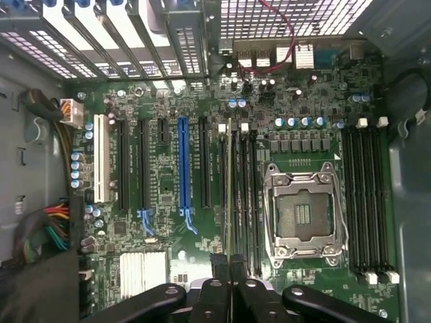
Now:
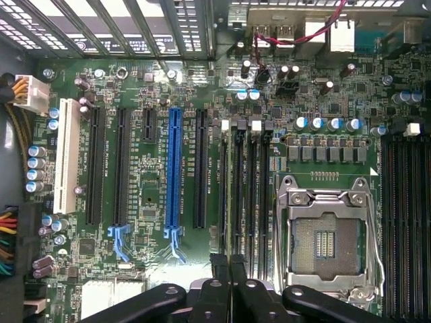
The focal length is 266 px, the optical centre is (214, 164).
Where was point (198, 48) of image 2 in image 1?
[197, 69]
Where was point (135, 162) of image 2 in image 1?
[153, 160]
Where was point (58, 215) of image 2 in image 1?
[96, 205]
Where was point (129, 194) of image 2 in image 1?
[150, 185]
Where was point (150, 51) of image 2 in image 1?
[160, 74]
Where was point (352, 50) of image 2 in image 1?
[312, 67]
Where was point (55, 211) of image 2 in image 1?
[96, 201]
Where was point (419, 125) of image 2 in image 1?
[367, 119]
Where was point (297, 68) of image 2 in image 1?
[273, 81]
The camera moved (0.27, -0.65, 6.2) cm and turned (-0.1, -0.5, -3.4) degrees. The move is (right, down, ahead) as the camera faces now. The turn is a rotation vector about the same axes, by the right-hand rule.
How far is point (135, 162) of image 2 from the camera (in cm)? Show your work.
Match in image 1: (153, 160)
Lens distortion: small
Without the rotation = (153, 160) rotated by (0.1, 0.5, 3.4) degrees = (156, 156)
Parallax in x = 156 - 135 = 21 px
Pixels from centre = 156 - 214 = -58 px
Depth = (focal length * move right - pixels from centre * move ahead) / parallax = (266 * 0.27 - (-58) * 6.2) / 21 = (71.82 - (-359.6)) / 21 = 431.42 / 21 = 20.5 cm
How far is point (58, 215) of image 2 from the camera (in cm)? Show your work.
Match in image 1: (96, 205)
Lens distortion: small
Without the rotation = (96, 205) rotated by (0.1, 0.5, 3.4) degrees = (97, 197)
Parallax in x = 97 - 58 = 39 px
Pixels from centre = 97 - 214 = -117 px
Depth = (focal length * move right - pixels from centre * move ahead) / parallax = (266 * 0.27 - (-117) * 6.2) / 39 = (71.82 - (-725.4)) / 39 = 797.22 / 39 = 20.4 cm
